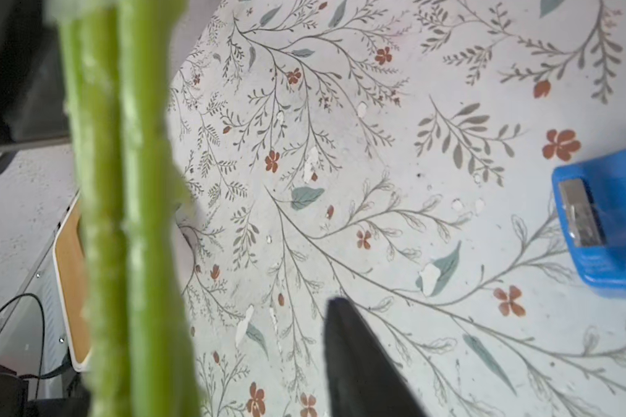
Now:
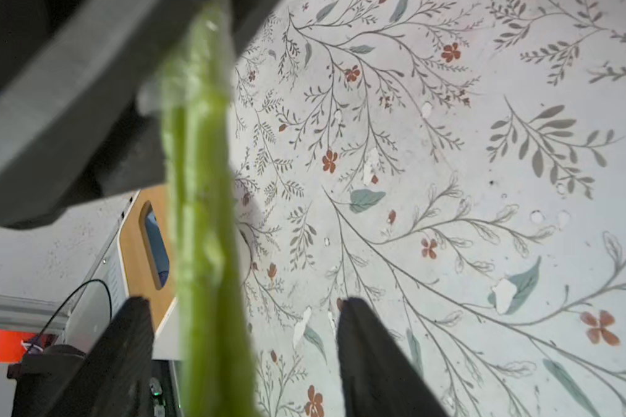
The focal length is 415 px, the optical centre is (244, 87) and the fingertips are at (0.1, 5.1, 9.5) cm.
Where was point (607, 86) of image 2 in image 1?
[515, 85]
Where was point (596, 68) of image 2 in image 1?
[506, 69]
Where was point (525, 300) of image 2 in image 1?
[447, 282]
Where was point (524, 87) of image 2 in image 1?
[447, 87]
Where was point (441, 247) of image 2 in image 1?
[374, 238]
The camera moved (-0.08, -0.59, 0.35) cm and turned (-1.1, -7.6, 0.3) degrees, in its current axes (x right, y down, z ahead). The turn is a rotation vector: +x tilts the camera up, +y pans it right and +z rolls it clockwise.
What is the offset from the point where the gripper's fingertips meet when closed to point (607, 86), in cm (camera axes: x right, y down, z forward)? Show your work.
In image 1: (515, 85)
Lens distortion: small, but non-square pixels can throw off triangulation
Depth ≈ 21.8 cm
Right of the camera = (x - centre x) × depth / focal length = (607 - 244) × 21.8 / 415 = 19.1 cm
Down from the camera = (y - centre y) × depth / focal length = (86 - 87) × 21.8 / 415 = -0.1 cm
Offset = (right, down, depth) - fingertips = (19.1, -0.1, 21.8) - (0.1, 5.1, 9.5) = (19.0, -5.2, 12.3) cm
Between the fingers? no
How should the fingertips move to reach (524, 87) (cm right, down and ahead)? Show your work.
In image 1: (447, 87)
Lens distortion: small
With the camera's turn undone = (447, 87) rotated by (1.1, 7.6, -0.3) degrees = (520, 77)
Disparity in y = 77 - 87 = -10 px
Pixels from centre = 77 - 87 = -10 px
Depth = (focal length × move down - pixels from centre × move ahead) / disparity = (415 × (-0.59) - (-10) × 0.35) / (-10) = (-244.85 - (-3.5)) / (-10) = -241.35 / (-10) = 24.1 cm
Right of the camera = (x - centre x) × depth / focal length = (524 - 244) × 24.1 / 415 = 16.3 cm
Down from the camera = (y - centre y) × depth / focal length = (87 - 87) × 24.1 / 415 = 0.0 cm
Offset = (right, down, depth) - fingertips = (16.3, 0.0, 24.1) - (0.1, 5.1, 9.5) = (16.2, -5.1, 14.6) cm
Between the fingers? no
